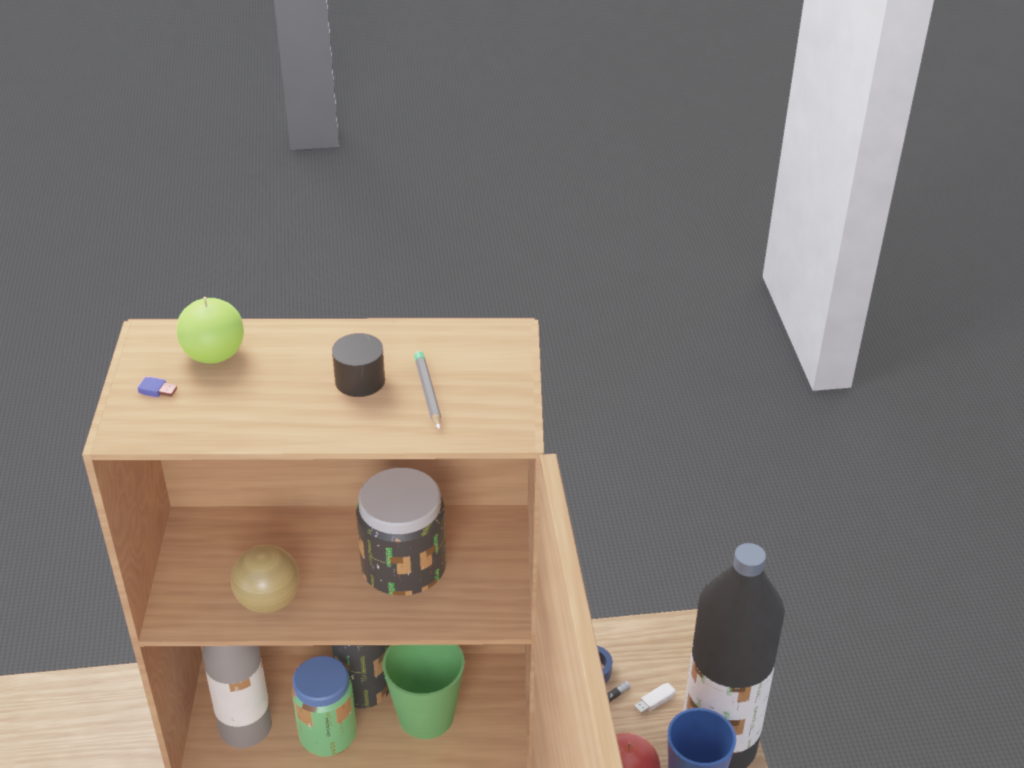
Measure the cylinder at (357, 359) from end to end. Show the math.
Actual size ≈ 5.8 cm
Opposite edges: (356, 333), (360, 396)
Apparent size = √((360 − 356)² + (396 − 333)²) = 63 px
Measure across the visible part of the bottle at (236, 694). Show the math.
Actual size ≈ 5.8 cm
Opposite edges: (212, 699), (266, 689)
Apparent size = √((266 − 212)² + (699 − 689)²) = 55 px
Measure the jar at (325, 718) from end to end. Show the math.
Actual size ≈ 11.5 cm
Opposite edges: (317, 656), (330, 755)
Apparent size = √((330 − 317)² + (755 − 656)²) = 100 px
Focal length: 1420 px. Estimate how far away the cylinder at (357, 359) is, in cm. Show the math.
Depth = focal length × actual size ÷ apparent size = 1420 × 5.8 ÷ 63 = 130.7 cm
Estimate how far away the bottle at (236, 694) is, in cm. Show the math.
Depth = focal length × actual size ÷ apparent size = 1420 × 5.8 ÷ 55 = 149.7 cm
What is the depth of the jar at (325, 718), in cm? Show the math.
Depth = focal length × actual size ÷ apparent size = 1420 × 11.5 ÷ 100 = 163.3 cm
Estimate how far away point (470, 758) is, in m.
1.581
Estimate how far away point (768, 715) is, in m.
2.388
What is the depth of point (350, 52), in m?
4.151
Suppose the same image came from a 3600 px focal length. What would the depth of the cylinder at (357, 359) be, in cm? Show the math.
Depth = focal length × actual size ÷ apparent size = 3600 × 5.8 ÷ 63 = 331.4 cm
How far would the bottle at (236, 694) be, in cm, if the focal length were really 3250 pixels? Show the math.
Depth = focal length × actual size ÷ apparent size = 3250 × 5.8 ÷ 55 = 342.7 cm
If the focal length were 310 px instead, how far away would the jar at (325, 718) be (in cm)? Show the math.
Depth = focal length × actual size ÷ apparent size = 310 × 11.5 ÷ 100 = 35.6 cm
